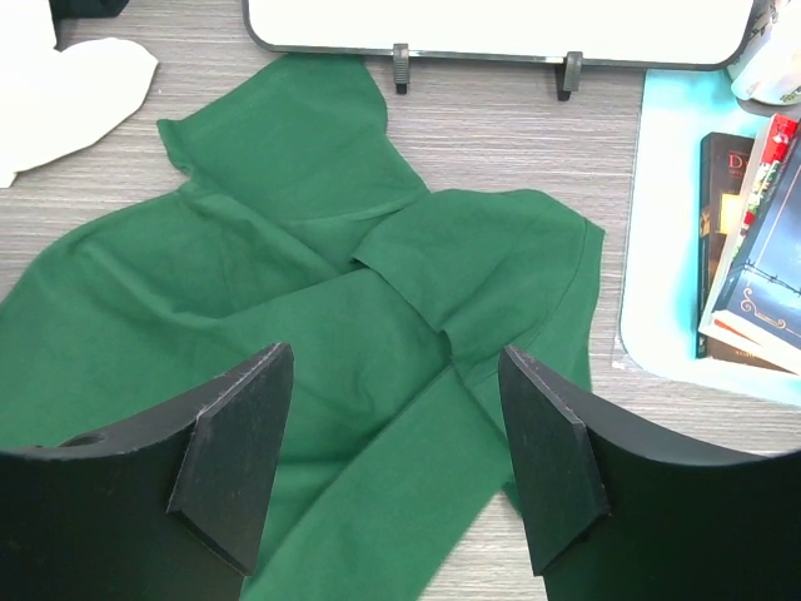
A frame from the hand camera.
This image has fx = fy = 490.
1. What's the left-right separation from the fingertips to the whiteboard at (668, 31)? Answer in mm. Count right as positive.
221
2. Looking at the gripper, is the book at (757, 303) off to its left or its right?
right
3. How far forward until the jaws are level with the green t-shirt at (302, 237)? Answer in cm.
20.7
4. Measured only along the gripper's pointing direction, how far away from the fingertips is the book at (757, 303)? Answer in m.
0.133
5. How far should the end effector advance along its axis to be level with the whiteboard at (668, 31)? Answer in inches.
13.6
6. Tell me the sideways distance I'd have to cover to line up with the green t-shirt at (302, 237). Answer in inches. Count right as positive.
-3.1
